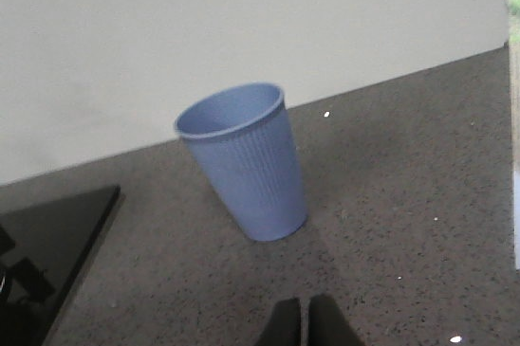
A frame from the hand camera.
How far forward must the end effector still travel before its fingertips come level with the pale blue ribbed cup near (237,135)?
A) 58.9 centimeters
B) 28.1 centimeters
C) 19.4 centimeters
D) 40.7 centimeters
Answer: C
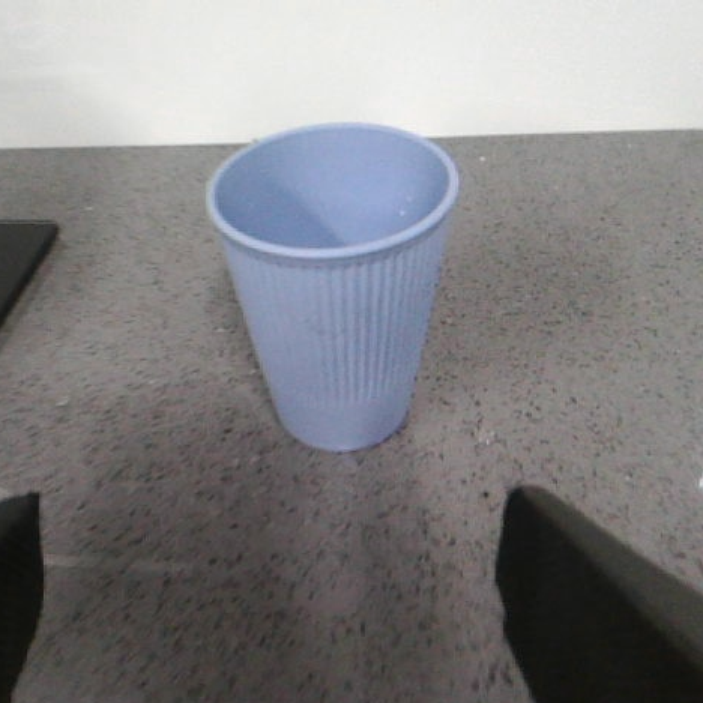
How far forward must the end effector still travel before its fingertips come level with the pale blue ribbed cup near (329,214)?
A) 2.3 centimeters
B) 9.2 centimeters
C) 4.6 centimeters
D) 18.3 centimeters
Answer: D
